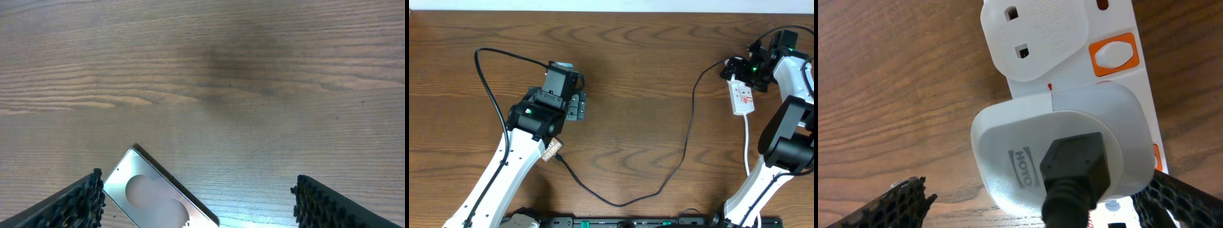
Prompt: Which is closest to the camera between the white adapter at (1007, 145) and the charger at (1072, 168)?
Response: charger

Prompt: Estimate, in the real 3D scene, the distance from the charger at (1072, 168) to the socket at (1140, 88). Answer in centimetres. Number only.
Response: 7.2

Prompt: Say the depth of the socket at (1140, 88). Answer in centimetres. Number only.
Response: 9.5

